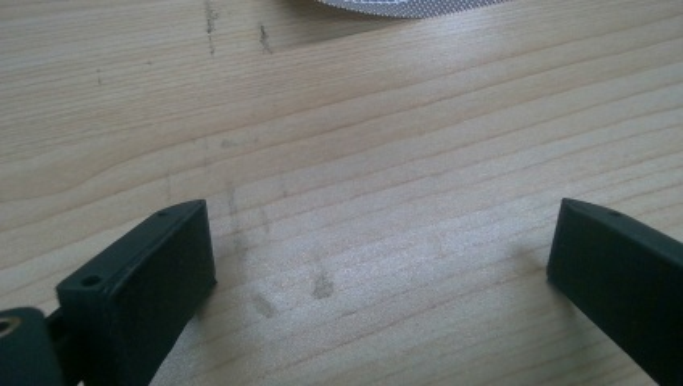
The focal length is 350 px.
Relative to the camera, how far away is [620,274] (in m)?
0.07

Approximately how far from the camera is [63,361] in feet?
0.17

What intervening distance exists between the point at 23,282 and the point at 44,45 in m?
0.11

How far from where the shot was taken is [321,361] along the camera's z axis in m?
0.10

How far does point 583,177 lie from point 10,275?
188 mm

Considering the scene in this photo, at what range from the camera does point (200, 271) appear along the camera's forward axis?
8.2 centimetres

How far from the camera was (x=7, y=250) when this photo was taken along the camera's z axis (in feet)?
0.36

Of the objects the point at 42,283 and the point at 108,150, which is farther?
the point at 108,150

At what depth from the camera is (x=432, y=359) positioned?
97 mm

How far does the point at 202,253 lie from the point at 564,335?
101 millimetres

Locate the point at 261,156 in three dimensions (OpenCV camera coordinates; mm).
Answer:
(-29, -13, 125)

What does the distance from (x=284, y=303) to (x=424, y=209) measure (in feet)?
0.17

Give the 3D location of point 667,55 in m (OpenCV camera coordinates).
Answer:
(0.132, -0.056, 0.142)

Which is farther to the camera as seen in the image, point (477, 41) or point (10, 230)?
point (477, 41)

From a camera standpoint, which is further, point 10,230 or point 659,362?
point 10,230

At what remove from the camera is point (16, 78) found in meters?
0.14

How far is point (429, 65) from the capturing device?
142mm

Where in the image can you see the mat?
[403,5]
